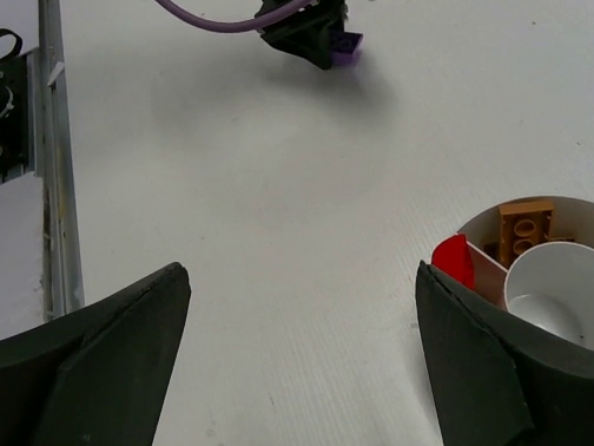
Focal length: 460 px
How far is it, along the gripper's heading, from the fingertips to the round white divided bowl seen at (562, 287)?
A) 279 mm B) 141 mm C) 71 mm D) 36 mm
C)
